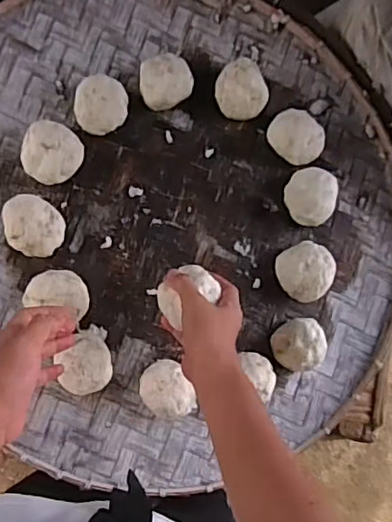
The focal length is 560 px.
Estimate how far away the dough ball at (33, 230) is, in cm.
73.2
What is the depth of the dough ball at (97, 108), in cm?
76.6
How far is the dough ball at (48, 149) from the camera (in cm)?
74.7
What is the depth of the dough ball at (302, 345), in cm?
77.3
